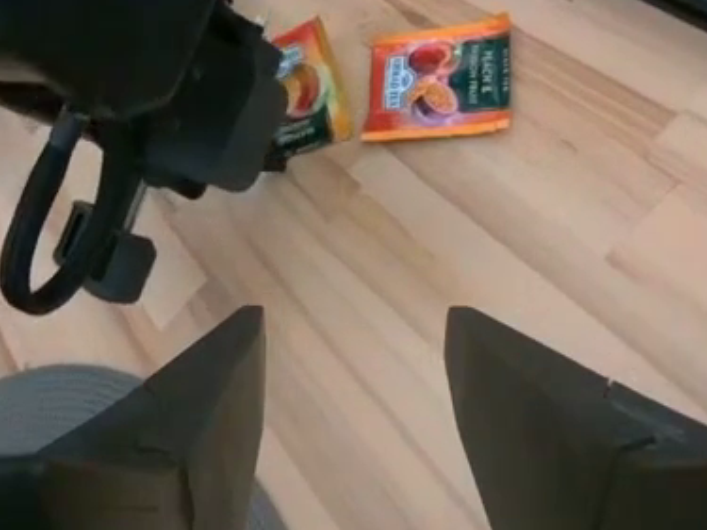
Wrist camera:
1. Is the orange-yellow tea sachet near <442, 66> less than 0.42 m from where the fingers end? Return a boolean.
true
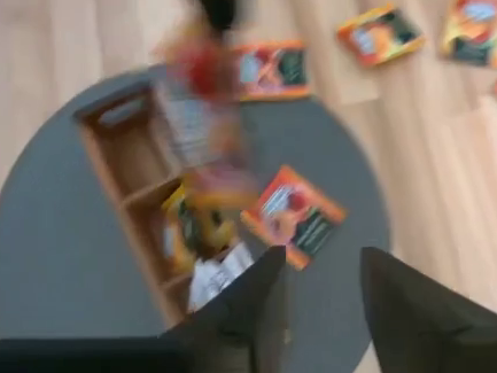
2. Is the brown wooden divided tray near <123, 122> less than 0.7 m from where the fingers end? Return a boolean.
true
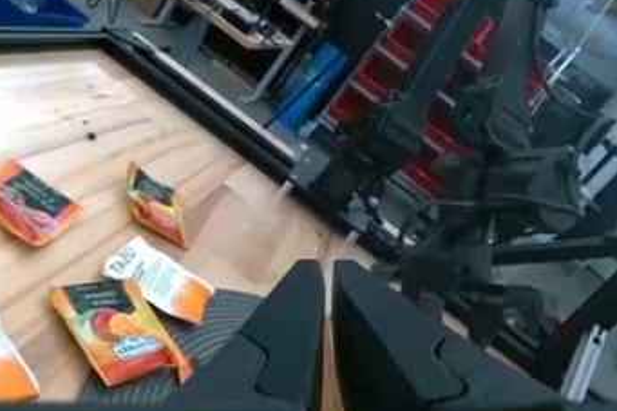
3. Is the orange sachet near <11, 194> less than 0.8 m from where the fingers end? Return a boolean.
true
